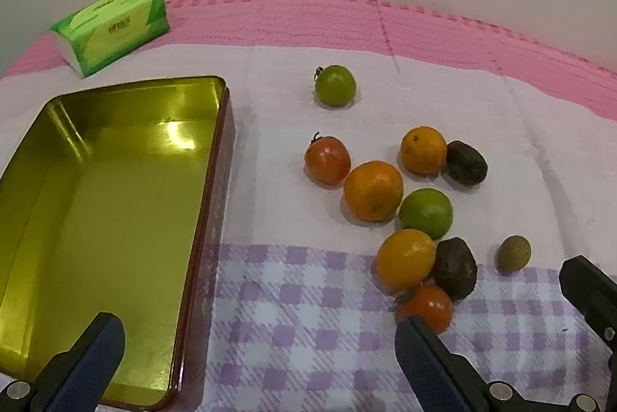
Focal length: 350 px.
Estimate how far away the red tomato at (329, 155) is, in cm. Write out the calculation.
Actual span ≈ 3.2 cm
Opposite edges: (317, 181), (338, 139)
Span in the image = √((338 − 317)² + (181 − 139)²) = 47 px
Depth = focal length × actual span ÷ span in the image = 350 × 3.2 ÷ 47 = 23.8 cm
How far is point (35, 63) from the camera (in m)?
0.412
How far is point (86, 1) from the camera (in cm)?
46.1
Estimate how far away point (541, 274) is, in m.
0.192
